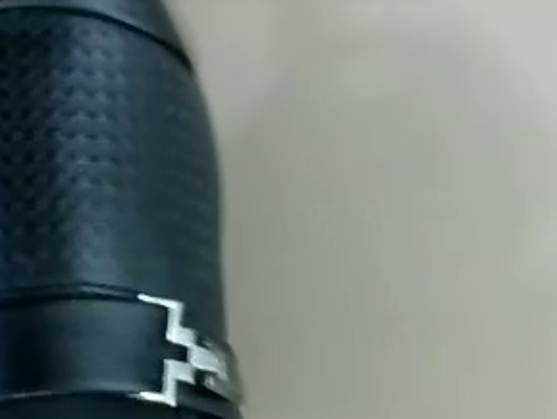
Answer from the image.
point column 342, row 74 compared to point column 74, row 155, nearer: point column 74, row 155
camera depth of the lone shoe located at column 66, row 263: 14.1 cm
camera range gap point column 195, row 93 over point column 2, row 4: 2.8 cm
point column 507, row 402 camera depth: 24.3 cm
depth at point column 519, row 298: 23.6 cm
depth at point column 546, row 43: 22.2 cm
